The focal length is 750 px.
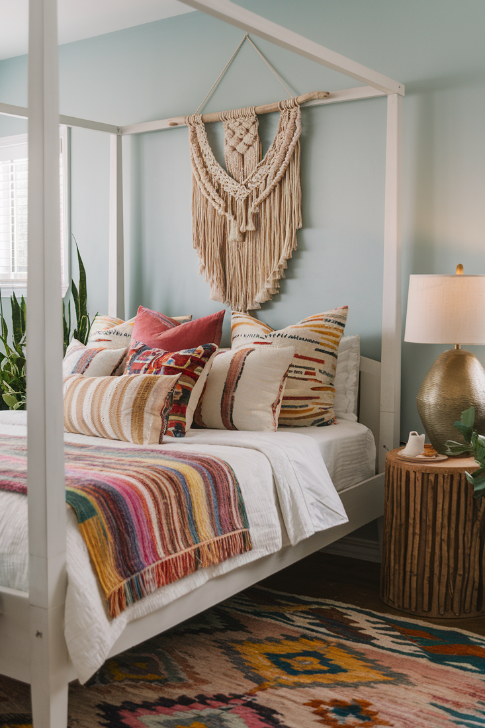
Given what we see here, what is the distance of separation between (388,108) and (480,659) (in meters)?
2.24

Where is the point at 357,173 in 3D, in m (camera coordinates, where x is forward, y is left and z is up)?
(3.50, -0.53, 0.88)

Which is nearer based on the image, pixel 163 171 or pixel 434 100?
pixel 434 100

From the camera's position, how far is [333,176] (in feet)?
11.7

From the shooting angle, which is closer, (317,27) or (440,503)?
(440,503)

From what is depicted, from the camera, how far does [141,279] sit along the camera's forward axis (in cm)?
426

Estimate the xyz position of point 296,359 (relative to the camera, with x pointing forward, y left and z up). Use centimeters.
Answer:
(323, -23, 2)

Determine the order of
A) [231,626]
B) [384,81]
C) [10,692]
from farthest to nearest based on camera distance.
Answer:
[384,81] > [231,626] > [10,692]

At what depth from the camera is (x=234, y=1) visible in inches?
150

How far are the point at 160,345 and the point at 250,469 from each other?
107cm

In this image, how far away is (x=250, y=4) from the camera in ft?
12.4

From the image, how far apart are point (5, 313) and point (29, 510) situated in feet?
11.1

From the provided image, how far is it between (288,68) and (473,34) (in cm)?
89

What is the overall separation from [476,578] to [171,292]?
2.21 metres

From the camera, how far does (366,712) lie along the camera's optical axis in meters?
2.07

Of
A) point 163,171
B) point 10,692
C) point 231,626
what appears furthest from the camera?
point 163,171

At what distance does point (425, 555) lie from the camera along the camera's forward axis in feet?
9.09

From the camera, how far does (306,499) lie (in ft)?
8.64

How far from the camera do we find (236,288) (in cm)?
382

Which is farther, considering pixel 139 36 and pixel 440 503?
pixel 139 36

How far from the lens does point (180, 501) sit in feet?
6.99

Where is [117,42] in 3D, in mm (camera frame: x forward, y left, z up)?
(4287, 714, 1833)

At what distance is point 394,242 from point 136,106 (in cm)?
184
